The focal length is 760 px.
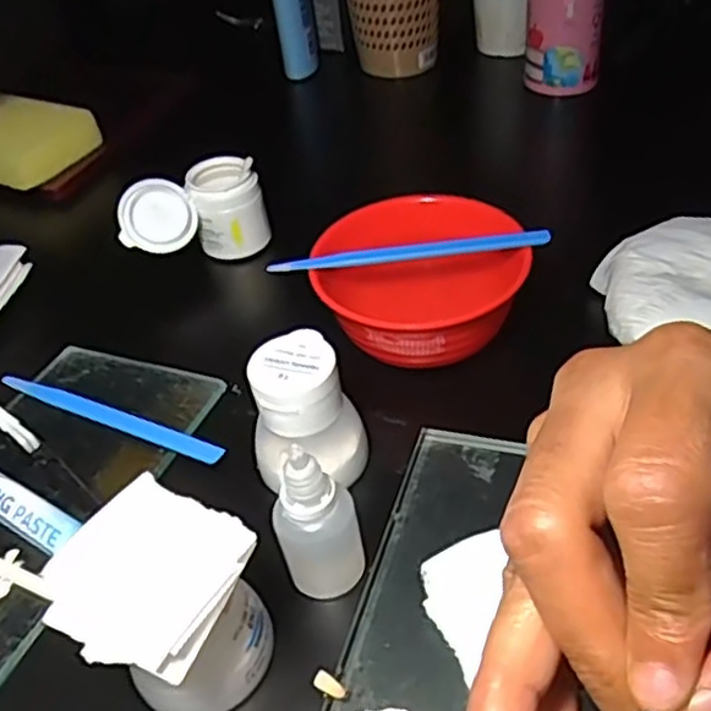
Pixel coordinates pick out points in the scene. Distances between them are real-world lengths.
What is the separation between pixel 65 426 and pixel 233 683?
0.173m

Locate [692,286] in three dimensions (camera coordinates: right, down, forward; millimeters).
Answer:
(168, -34, 364)

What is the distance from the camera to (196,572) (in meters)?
0.251

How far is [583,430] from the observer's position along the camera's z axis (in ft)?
0.579

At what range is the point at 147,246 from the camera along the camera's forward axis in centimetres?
45.8

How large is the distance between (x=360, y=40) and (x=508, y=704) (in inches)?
24.23

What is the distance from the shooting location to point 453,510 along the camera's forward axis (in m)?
0.325

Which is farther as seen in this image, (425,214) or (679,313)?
(425,214)

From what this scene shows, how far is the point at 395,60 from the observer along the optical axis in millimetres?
664

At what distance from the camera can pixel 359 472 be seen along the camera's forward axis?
13.56 inches

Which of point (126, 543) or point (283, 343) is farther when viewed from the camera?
point (283, 343)

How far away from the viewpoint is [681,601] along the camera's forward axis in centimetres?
14.6

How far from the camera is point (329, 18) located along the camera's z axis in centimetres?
70.6

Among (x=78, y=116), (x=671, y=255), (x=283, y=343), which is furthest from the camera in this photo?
(x=78, y=116)

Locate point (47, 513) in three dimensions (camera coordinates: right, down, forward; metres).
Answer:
(-0.127, 0.066, 0.335)

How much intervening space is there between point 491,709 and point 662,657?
0.124 feet

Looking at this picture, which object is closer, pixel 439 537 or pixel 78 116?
pixel 439 537

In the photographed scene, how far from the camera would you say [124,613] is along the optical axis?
0.798 feet

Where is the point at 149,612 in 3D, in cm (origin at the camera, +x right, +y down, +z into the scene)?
(-6.2, 7.9, 24.2)

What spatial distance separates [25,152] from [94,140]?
5.3 centimetres

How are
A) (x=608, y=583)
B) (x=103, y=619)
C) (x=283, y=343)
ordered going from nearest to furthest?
(x=608, y=583)
(x=103, y=619)
(x=283, y=343)

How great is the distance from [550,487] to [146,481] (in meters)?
0.162

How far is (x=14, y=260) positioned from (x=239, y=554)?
308 millimetres
